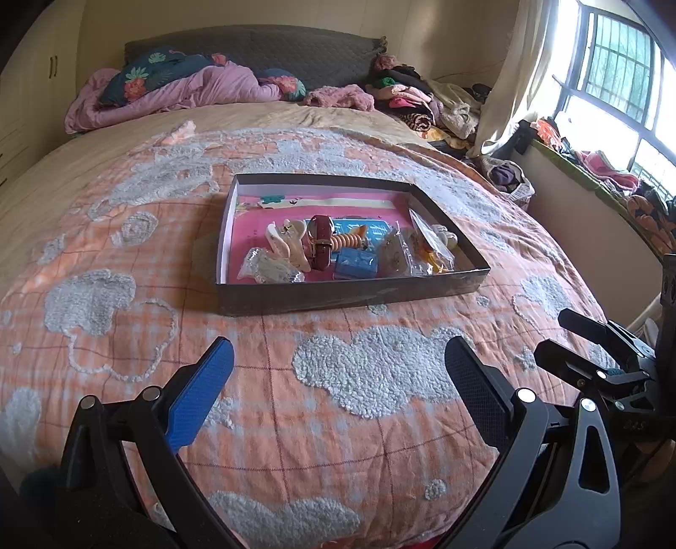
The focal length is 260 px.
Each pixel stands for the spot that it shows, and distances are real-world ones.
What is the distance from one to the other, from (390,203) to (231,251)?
0.914 feet

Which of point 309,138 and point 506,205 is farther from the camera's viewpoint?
point 309,138

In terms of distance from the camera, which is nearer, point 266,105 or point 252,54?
point 266,105

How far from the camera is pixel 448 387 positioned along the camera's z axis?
208 mm

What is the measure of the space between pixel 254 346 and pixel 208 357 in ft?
0.397

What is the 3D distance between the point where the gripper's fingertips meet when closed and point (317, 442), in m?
0.096

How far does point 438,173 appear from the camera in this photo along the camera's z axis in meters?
0.656

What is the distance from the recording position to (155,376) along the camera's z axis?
0.526 feet

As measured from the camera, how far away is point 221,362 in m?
0.096

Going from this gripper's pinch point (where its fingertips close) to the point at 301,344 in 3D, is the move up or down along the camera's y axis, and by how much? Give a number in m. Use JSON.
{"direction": "down", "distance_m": 0.030}

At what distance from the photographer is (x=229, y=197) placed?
12.06 inches

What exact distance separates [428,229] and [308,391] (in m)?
0.228

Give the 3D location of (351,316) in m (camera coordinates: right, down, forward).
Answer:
(0.013, 0.045, 0.246)

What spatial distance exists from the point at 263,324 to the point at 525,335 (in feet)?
1.010

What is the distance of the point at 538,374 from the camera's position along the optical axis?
220 mm

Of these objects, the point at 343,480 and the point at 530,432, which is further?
the point at 343,480

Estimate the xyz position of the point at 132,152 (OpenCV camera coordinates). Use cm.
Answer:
(-55.1, -31.3, 48.2)

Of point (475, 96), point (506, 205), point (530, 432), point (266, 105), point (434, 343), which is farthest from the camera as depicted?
point (475, 96)

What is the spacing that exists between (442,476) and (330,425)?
0.106 m

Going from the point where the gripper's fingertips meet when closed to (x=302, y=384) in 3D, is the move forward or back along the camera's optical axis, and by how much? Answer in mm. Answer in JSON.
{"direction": "forward", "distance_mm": 60}

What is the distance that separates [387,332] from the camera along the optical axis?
24.4 cm

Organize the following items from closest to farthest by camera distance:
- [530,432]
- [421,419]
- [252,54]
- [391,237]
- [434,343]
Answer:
1. [530,432]
2. [421,419]
3. [434,343]
4. [391,237]
5. [252,54]

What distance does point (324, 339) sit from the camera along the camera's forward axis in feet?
0.730

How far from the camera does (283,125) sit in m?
0.805

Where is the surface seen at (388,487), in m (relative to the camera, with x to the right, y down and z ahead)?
(0.038, 0.163, 0.141)

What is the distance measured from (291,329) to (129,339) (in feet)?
0.512

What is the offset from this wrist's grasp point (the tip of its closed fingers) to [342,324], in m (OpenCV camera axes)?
(0.005, 0.016, 0.107)
